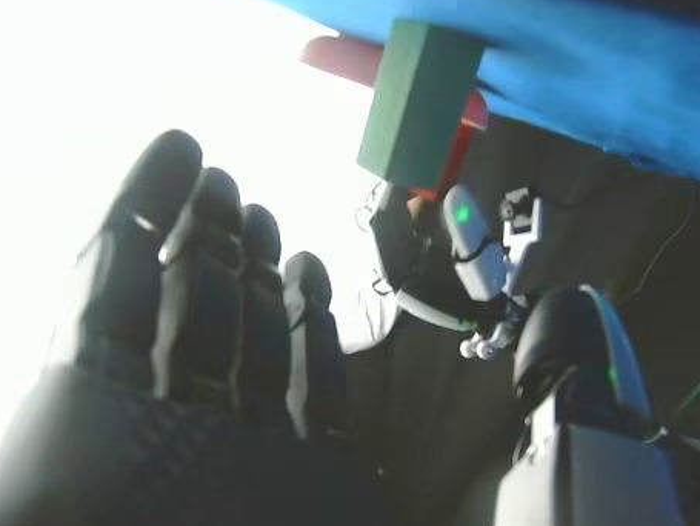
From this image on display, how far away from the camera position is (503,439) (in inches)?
39.16

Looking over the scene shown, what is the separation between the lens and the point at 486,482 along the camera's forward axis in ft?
3.29

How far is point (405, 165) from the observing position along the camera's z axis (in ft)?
0.73

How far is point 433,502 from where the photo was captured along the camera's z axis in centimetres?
107.8

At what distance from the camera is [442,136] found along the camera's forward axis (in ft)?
0.73
